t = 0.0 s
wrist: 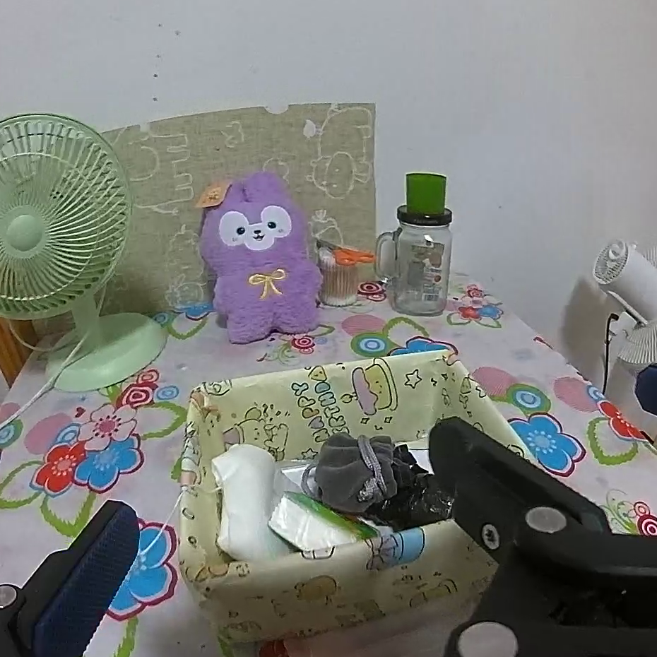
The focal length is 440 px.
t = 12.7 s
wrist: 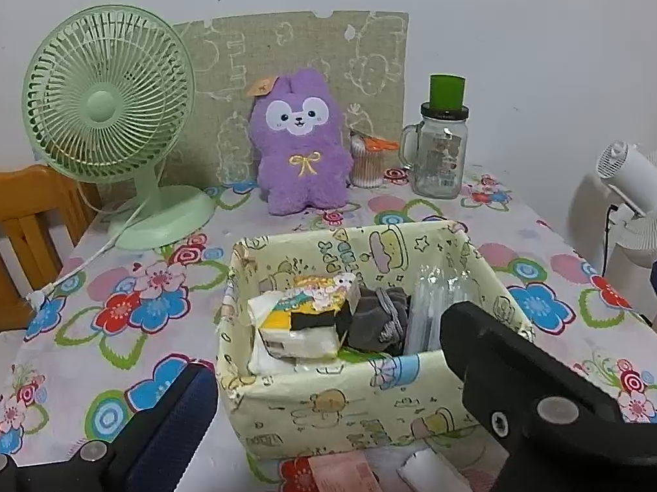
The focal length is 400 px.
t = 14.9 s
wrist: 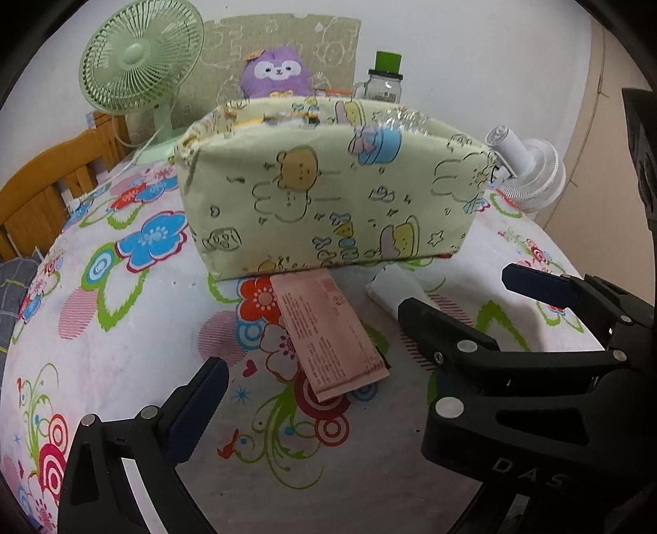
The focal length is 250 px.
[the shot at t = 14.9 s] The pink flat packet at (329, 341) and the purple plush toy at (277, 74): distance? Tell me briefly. Close to 48.8cm.
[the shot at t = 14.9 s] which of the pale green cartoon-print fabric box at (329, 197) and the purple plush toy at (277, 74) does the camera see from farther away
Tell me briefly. That would be the purple plush toy.
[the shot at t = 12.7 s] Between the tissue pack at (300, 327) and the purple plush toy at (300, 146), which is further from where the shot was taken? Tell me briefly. The purple plush toy sits farther back.
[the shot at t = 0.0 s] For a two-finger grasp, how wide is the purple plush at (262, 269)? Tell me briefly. Around 12.7cm across.
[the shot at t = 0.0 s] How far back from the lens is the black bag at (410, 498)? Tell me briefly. The black bag at (410, 498) sits about 27.2cm away.
